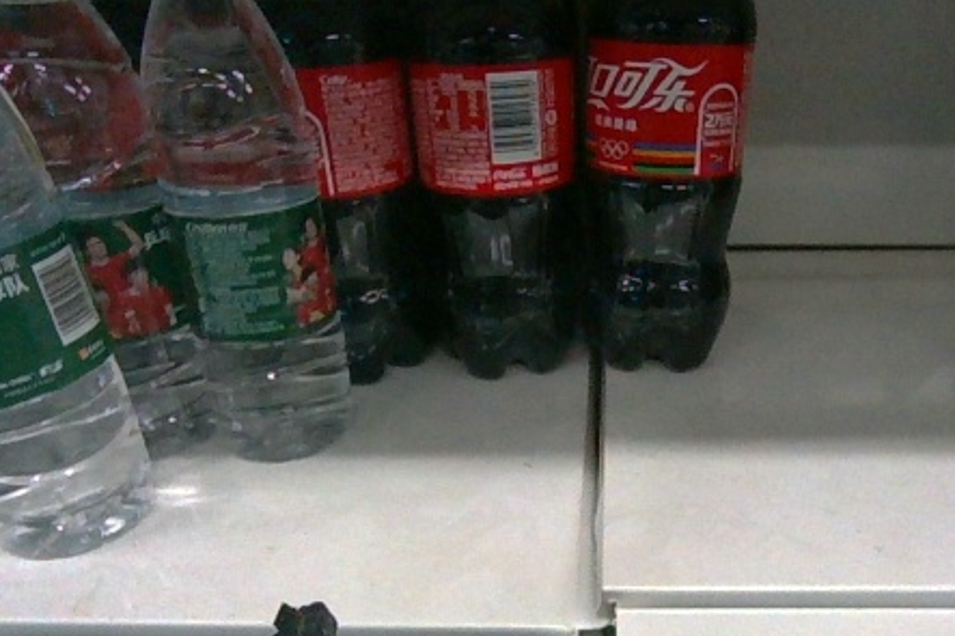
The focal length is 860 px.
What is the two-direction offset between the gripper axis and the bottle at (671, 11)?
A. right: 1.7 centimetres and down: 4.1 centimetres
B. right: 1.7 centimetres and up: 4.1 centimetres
B
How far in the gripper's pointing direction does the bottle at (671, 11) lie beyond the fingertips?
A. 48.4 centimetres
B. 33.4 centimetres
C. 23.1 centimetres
B
